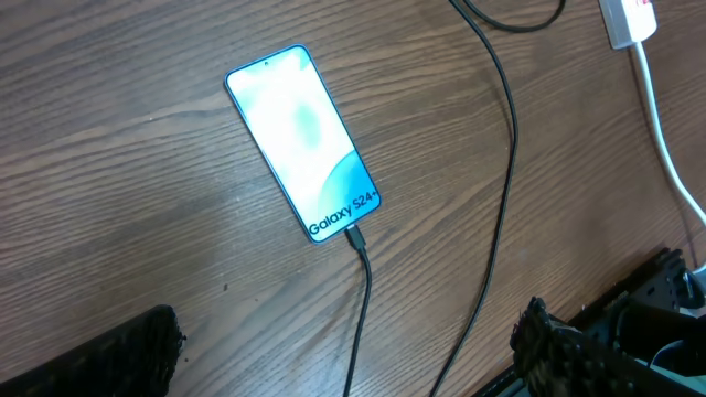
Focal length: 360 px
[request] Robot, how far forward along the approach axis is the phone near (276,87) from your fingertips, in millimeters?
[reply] 233
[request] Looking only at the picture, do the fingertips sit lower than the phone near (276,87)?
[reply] yes
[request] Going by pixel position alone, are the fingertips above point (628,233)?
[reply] no
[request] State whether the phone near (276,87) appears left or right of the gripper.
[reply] left
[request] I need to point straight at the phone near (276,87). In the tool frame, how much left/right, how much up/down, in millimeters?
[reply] 64 left, 25 up
